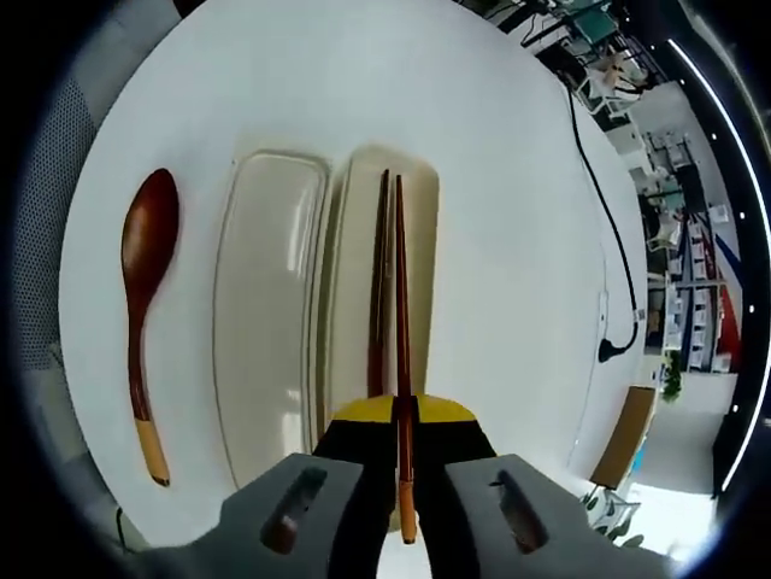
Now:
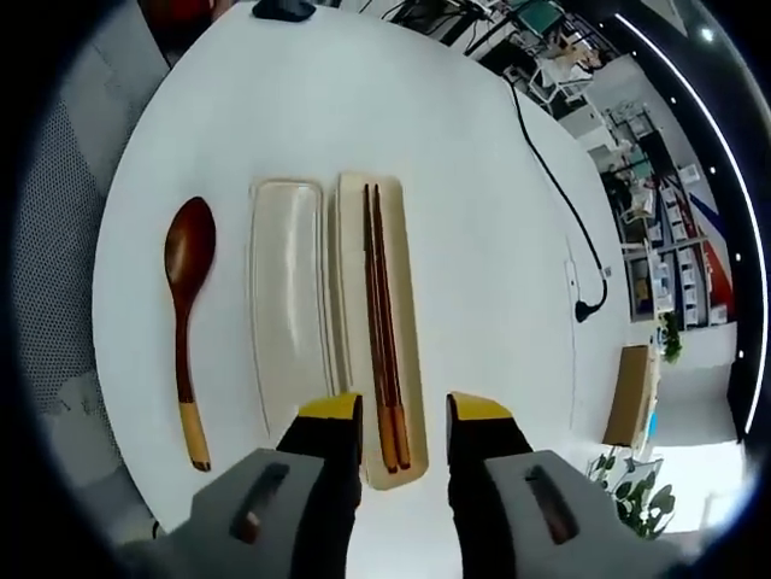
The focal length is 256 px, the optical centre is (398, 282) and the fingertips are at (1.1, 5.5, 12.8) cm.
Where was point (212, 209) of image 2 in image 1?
[179, 185]
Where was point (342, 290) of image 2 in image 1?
[334, 297]
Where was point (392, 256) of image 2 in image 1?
[412, 264]
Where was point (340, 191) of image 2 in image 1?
[351, 171]
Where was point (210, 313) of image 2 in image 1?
[170, 313]
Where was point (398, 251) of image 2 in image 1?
[420, 259]
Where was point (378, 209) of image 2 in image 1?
[399, 204]
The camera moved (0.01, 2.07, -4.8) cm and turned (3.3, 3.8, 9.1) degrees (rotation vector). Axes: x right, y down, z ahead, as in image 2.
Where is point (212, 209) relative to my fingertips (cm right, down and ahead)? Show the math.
Match in image 1: (179, 185)
Lens distortion: too large to triangulate
Estimated depth ≈ 14.1 cm
Right of the camera ≈ -13.2 cm
Down from the camera ≈ -5.2 cm
Offset = (right, down, depth) − fingertips = (-13.2, -5.2, 14.1) − (1.1, 5.5, 12.8) = (-14.3, -10.7, 1.3) cm
If I closed now, would that point be between the fingertips? no
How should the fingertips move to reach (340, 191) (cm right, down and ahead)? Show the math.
Match in image 1: (351, 171)
Lens distortion: small
Corrected for the turn = (351, 171) rotated by (-3.3, -3.8, -9.1) degrees = (319, 196)
Parallax in x = 319 − 340 = -21 px
Pixels from centre = 319 − 398 = -79 px
Depth = (focal length × move right − pixels from centre × move ahead) / parallax = (256 × 0.01 − (-79) × (-4.8)) / (-21) = (2.56 − 379.2) / (-21) = -376.64 / (-21) = 17.9 cm
Right of the camera ≈ -4.3 cm
Down from the camera ≈ -6.9 cm
Offset = (right, down, depth) − fingertips = (-4.3, -6.9, 17.9) − (1.1, 5.5, 12.8) = (-5.4, -12.4, 5.1) cm
If I closed now, would that point be between the fingertips? no
